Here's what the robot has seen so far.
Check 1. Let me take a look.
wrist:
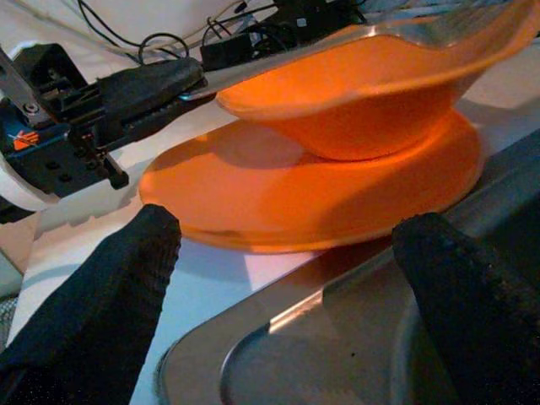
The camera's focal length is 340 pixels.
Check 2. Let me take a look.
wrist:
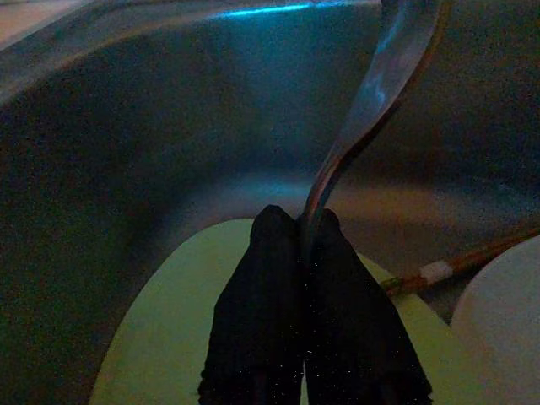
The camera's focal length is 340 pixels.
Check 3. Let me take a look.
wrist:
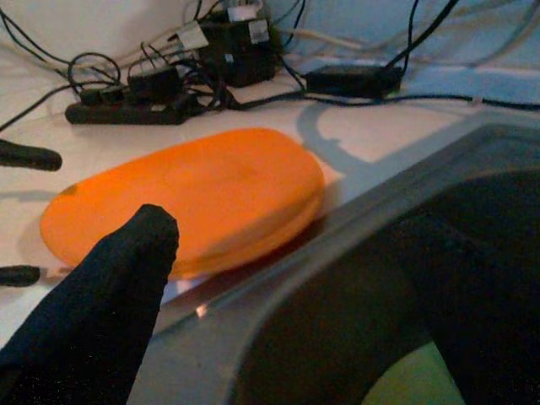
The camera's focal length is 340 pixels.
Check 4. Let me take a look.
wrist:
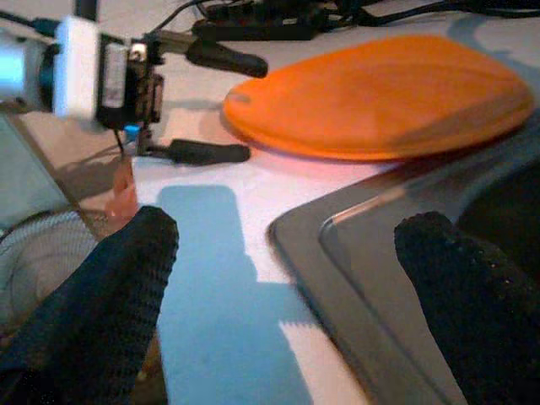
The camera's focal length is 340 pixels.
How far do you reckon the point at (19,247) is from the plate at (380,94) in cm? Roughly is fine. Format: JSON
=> {"answer_cm": 93}
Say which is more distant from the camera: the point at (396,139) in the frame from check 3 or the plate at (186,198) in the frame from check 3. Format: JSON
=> {"answer": "point at (396,139) in the frame from check 3"}
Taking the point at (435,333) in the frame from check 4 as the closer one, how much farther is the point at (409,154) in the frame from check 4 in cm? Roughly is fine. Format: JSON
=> {"answer_cm": 13}
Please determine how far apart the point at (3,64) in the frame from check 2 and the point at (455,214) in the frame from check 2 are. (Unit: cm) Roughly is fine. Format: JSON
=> {"answer_cm": 33}
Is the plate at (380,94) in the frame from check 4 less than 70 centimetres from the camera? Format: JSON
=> {"answer": true}
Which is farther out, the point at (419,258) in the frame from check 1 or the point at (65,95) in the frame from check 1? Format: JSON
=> {"answer": "point at (65,95) in the frame from check 1"}
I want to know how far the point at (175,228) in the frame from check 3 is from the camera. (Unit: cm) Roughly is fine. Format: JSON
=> {"answer_cm": 9}
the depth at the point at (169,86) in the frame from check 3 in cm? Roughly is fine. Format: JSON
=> {"answer_cm": 51}
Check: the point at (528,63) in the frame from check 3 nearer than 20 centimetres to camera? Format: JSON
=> {"answer": false}
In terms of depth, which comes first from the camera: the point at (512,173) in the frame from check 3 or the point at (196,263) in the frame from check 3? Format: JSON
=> {"answer": "point at (196,263) in the frame from check 3"}
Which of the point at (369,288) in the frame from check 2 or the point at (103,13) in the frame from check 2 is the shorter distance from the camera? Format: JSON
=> {"answer": "point at (369,288) in the frame from check 2"}
